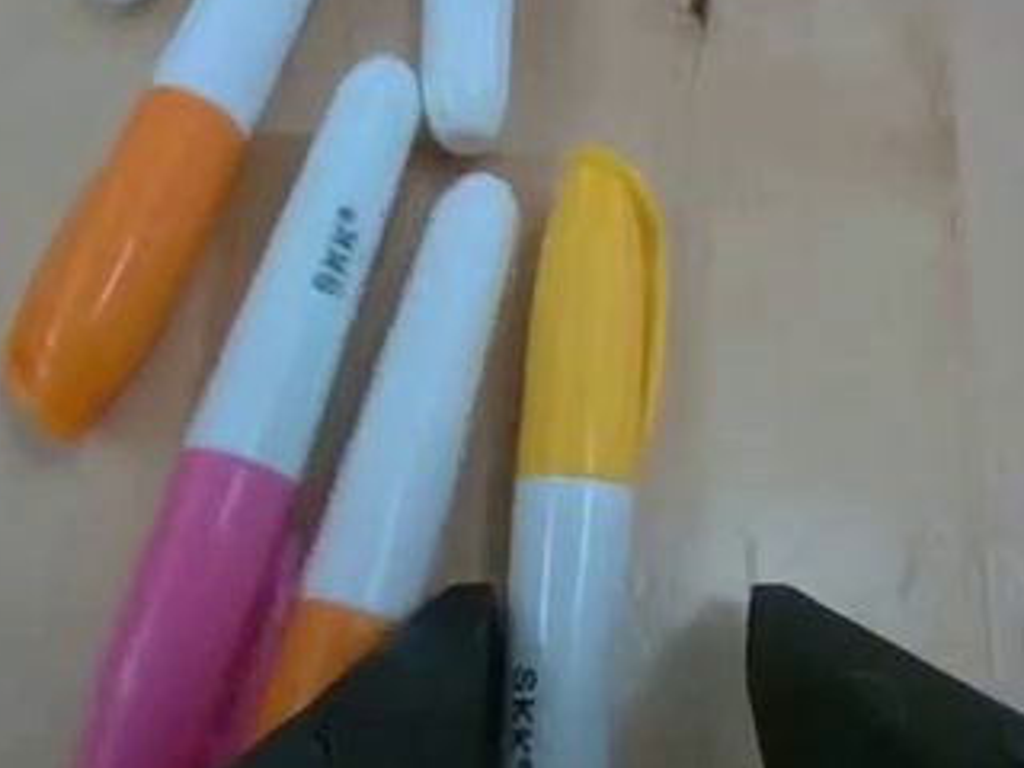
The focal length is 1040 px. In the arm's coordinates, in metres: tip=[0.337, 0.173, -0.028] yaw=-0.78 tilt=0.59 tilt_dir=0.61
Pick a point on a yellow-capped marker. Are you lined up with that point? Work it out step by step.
Yellow-capped marker: pixel (571, 548)
Going straight down, the gripper lands at: (617, 616)
Offset right in the image ≈ -0.008 m
Offset up in the image ≈ 0.005 m
Image right, in the arm's axes = (cos(yaw), sin(yaw)) = (cos(-0.78), sin(-0.78)) = (0.711, -0.703)
Image up, in the arm's axes = (-sin(yaw), cos(yaw)) = (0.703, 0.711)
Move = offset right × image right + offset up × image up = -0.008 × (0.711, -0.703) + 0.005 × (0.703, 0.711) = (-0.002, 0.009) m
Goal = tip + move = (0.337, 0.173) + (-0.002, 0.009) = (0.335, 0.182) m
Distance to move = √((-0.002)² + 0.009²) = 0.009 m
Lined up (within 0.02 m)? 0.009 < 0.02, so yes
